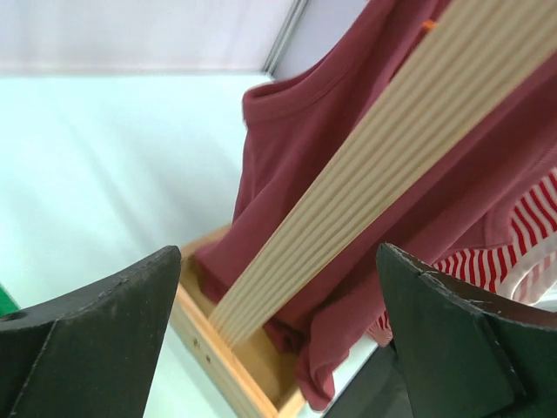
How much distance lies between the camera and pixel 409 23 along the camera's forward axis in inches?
8.79

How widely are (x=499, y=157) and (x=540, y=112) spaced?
1.39 inches

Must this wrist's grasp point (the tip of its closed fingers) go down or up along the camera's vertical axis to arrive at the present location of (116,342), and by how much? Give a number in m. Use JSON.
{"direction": "down", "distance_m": 0.018}

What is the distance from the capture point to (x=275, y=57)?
1.010m

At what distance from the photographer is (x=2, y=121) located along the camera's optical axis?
497 mm

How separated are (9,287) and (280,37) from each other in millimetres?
889

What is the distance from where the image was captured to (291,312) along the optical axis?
0.433 m

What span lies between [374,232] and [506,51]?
0.186 meters

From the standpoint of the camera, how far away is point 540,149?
8.59 inches

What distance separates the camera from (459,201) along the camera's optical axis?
26.0cm

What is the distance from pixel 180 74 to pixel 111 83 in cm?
17.5

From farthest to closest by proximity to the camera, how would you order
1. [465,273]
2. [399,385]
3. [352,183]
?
[399,385] → [465,273] → [352,183]

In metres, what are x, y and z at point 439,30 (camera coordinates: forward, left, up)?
(0.159, -0.074, 0.085)

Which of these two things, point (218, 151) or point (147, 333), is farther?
point (218, 151)

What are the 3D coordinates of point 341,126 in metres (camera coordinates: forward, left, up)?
(0.280, -0.050, 0.070)

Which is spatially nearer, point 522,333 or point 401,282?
point 522,333

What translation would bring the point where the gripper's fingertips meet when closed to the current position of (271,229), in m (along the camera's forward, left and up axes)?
(0.184, 0.007, 0.000)

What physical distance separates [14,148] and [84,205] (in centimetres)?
13.2

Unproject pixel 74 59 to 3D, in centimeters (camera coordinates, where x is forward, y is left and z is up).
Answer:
(63.8, 39.2, 28.8)

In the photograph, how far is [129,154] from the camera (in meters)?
0.566

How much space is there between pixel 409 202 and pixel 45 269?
0.409m

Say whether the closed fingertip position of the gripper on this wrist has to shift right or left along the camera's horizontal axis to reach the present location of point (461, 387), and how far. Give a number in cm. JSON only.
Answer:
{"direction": "right", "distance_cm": 4.5}

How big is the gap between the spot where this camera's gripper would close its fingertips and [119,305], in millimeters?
71

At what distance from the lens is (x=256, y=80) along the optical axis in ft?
3.096

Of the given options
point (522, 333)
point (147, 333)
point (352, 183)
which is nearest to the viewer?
point (522, 333)

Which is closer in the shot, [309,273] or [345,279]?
[309,273]

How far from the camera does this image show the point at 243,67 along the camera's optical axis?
960mm
